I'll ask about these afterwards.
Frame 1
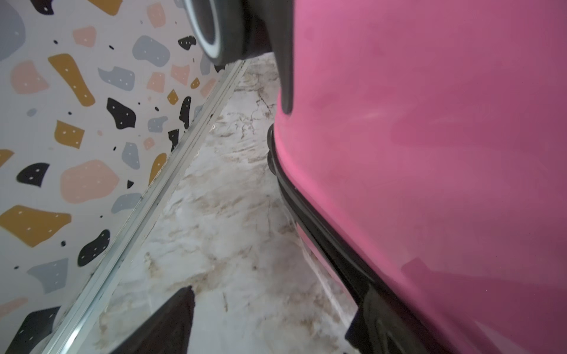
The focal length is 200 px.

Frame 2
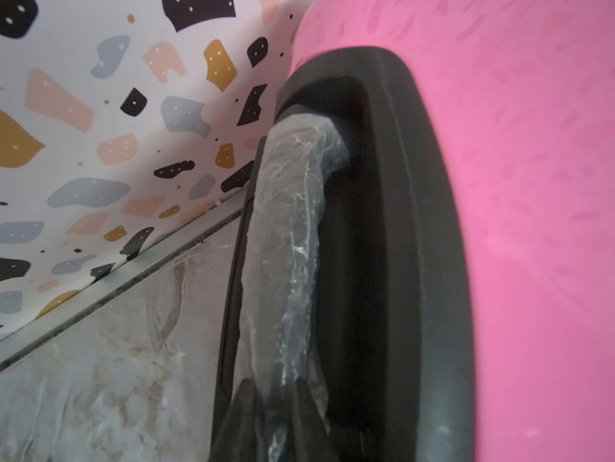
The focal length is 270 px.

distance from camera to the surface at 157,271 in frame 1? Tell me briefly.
Roughly 22.6 centimeters.
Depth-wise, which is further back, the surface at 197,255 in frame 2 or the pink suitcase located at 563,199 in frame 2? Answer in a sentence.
It's the surface at 197,255 in frame 2.
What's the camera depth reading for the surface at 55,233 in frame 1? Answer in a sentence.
I'd say 23.6 centimeters.
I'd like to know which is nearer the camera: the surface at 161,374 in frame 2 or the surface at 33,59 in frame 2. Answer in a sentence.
The surface at 33,59 in frame 2 is closer to the camera.
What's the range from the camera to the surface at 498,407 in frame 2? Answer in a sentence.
It's 7.4 centimeters away.
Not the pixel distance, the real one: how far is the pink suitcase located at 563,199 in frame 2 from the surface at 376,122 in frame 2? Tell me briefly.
Straight line: 5.8 centimeters.
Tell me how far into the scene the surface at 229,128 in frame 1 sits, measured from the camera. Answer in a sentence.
That's 31.8 centimeters.
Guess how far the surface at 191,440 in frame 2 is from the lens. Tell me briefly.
Roughly 23.9 centimeters.
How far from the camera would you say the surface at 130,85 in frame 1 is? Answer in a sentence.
The surface at 130,85 in frame 1 sits about 28.1 centimeters away.
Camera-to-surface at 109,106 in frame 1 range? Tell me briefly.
Somewhere near 26.2 centimeters.
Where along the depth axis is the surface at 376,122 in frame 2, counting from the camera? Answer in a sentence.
The surface at 376,122 in frame 2 sits about 10.3 centimeters away.
